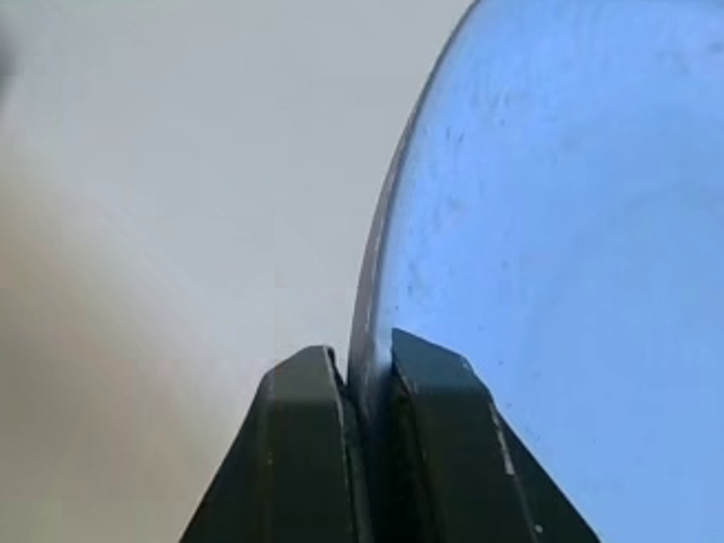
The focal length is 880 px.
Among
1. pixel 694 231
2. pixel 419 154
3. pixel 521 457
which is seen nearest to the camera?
pixel 521 457

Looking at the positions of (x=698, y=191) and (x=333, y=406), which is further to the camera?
(x=698, y=191)

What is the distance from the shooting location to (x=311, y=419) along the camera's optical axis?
73 mm

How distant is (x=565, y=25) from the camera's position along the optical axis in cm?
14.4

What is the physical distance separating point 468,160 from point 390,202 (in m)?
0.031

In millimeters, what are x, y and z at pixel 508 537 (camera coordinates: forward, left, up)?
(66, -11, -20)

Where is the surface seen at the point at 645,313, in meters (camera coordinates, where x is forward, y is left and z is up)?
(0.146, -0.045, -0.007)

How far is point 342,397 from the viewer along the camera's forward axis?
7.8cm

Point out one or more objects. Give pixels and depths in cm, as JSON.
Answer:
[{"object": "blue plate", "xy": [696, 369], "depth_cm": 14.8}]

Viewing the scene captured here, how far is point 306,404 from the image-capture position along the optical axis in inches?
2.96

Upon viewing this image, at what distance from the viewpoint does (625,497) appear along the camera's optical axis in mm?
130

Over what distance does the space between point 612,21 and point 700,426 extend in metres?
0.068

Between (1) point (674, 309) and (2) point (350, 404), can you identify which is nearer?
(2) point (350, 404)

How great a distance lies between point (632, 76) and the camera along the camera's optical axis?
6.15 inches

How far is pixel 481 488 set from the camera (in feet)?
0.228

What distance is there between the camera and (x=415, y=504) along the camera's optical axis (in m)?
0.070

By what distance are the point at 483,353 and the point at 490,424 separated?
0.049 meters

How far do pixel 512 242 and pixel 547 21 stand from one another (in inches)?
1.39
